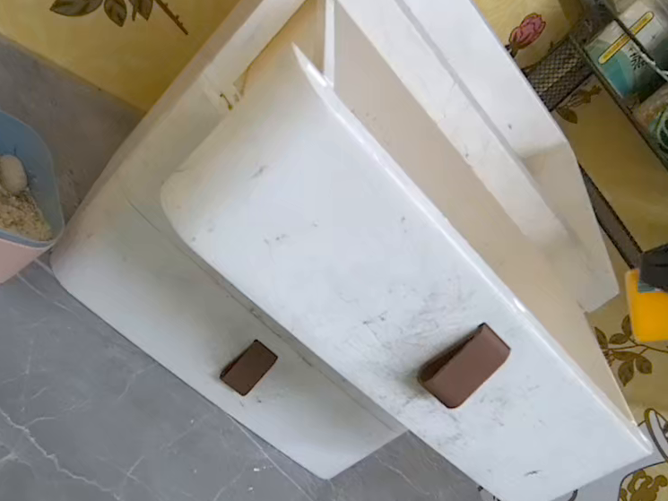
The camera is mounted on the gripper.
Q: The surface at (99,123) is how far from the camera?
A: 52.1 centimeters
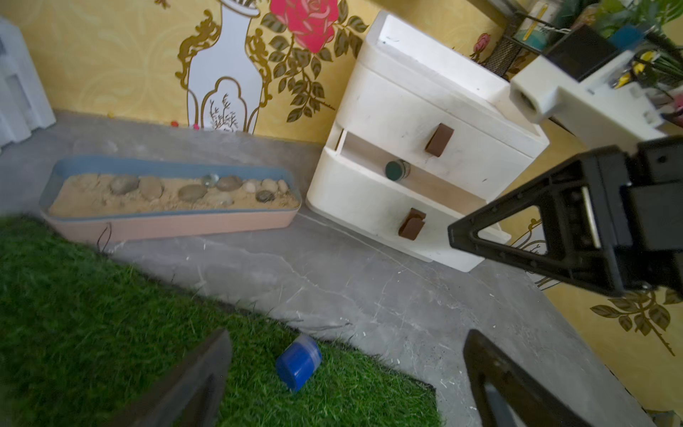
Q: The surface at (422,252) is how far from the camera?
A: 33.3 centimeters
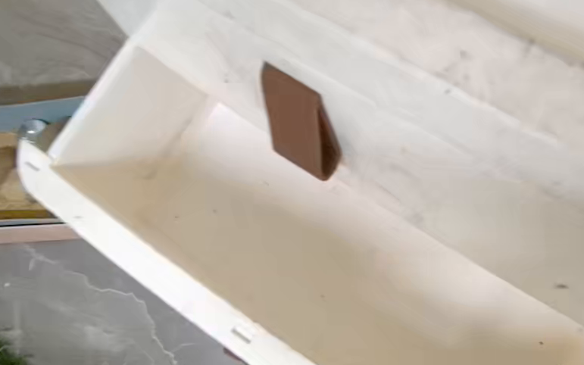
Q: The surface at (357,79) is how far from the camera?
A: 13.2 centimeters
